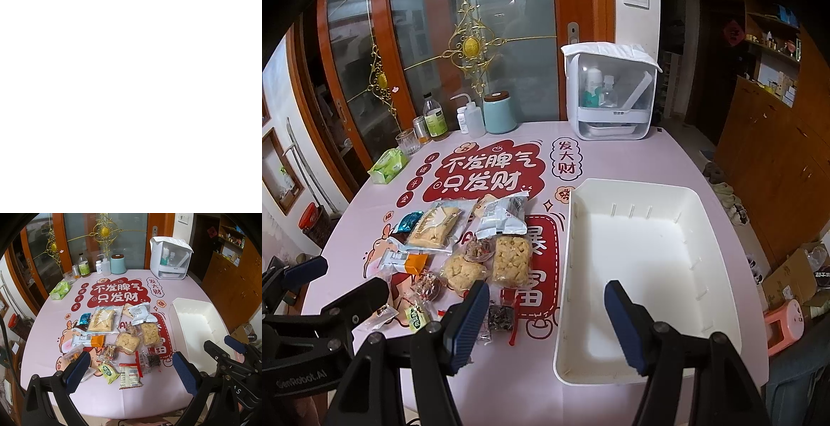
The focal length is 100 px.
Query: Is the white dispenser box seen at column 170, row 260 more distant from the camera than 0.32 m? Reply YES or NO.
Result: YES.
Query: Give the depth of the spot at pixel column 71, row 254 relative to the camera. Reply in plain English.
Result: Its depth is about 0.561 m.
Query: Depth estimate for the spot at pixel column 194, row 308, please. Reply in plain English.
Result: That's 0.414 m.
